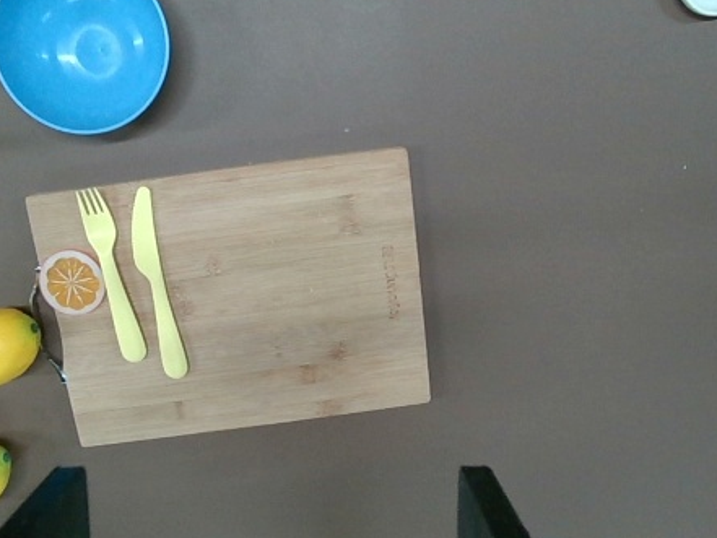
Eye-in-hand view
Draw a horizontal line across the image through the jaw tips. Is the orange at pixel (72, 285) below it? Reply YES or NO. NO.
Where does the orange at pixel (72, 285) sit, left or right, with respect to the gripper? The answer is left.
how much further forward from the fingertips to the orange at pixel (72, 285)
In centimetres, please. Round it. The orange at pixel (72, 285): 38 cm.
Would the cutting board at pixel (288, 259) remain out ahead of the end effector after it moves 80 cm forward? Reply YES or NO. NO
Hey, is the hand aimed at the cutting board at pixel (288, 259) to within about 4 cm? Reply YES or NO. YES
